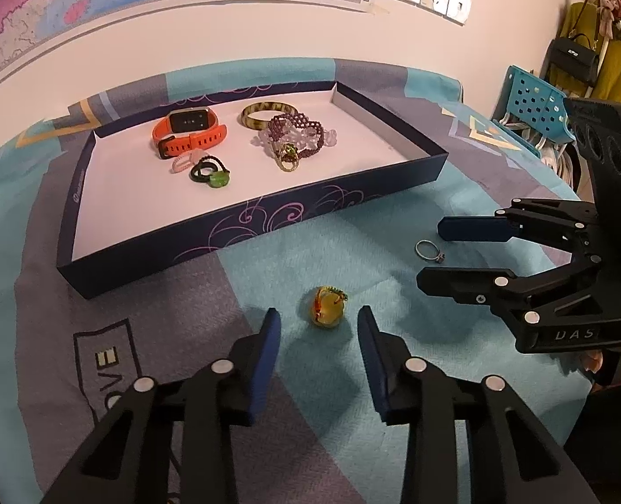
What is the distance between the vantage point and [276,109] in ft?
0.91

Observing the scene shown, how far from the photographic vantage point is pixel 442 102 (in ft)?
1.37

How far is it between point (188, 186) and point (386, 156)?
0.18 m

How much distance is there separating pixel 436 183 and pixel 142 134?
0.29 m

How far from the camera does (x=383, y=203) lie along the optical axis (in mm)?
196

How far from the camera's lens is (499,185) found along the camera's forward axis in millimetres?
248

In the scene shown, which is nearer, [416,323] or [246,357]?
[246,357]

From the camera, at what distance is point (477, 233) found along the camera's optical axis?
16.2 centimetres

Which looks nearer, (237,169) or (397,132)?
(237,169)

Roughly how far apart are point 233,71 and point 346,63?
18.4 centimetres

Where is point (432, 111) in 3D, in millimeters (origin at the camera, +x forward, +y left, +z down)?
(361, -195, -227)

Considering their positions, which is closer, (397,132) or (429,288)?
(429,288)

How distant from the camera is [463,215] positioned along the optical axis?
0.20 metres

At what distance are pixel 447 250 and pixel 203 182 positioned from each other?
186 mm

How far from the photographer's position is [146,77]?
0.25 meters

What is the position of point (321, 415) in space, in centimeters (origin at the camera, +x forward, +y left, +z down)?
(10.5, -0.5, 7.4)

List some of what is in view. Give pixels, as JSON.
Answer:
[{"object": "yellow ring", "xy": [326, 307]}]

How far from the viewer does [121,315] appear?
0.12 meters
